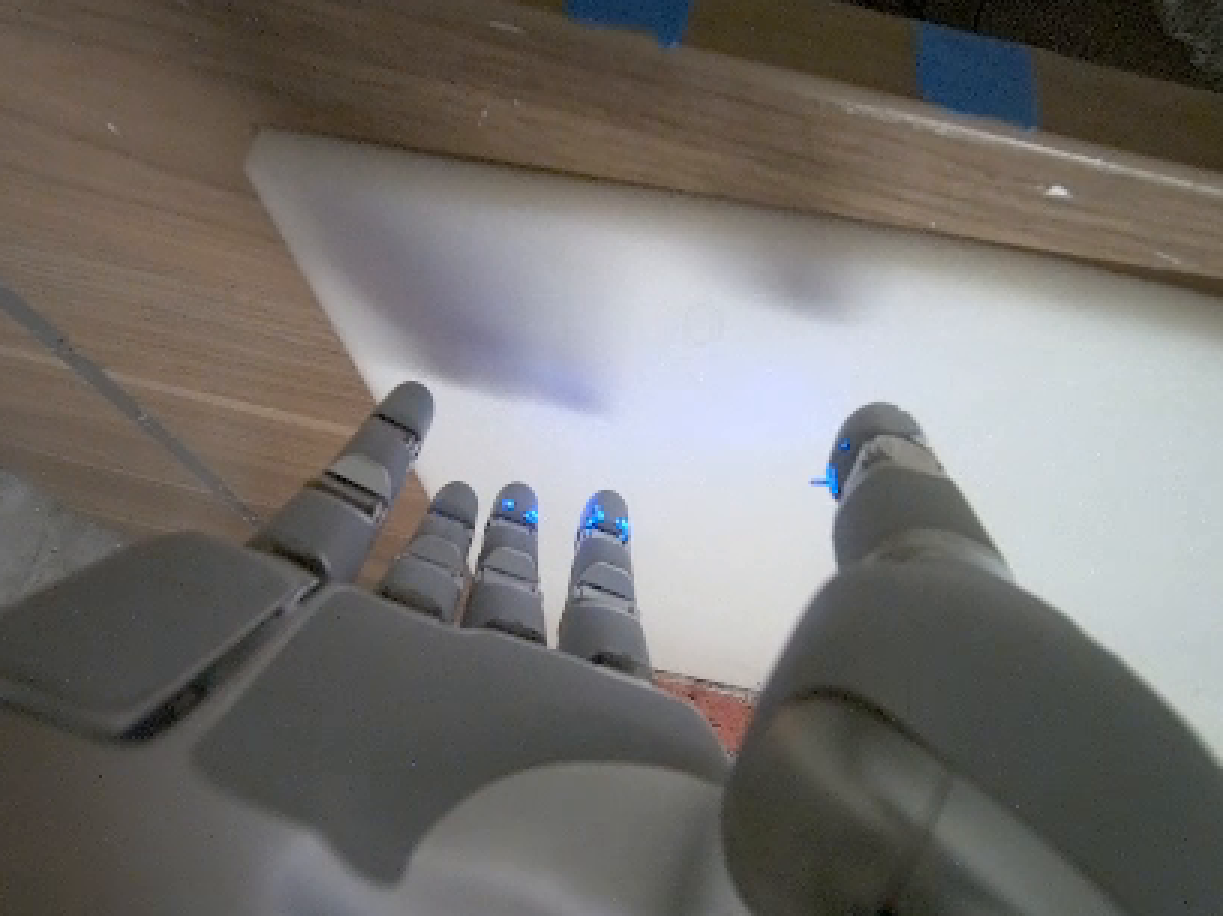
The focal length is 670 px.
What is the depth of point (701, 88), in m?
0.13
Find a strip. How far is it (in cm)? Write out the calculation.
Pixel: (972, 70)
Endpoints: (918, 61), (1032, 89)
Span in the image = sqrt((1032 - 918)^2 + (89 - 61)^2) = 117 px
Real span ≈ 2.2 cm
Depth = focal length * real span / span in the image = 670 * 2.2 / 117 = 12.6 cm
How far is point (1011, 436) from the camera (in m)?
0.20
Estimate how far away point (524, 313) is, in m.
0.19
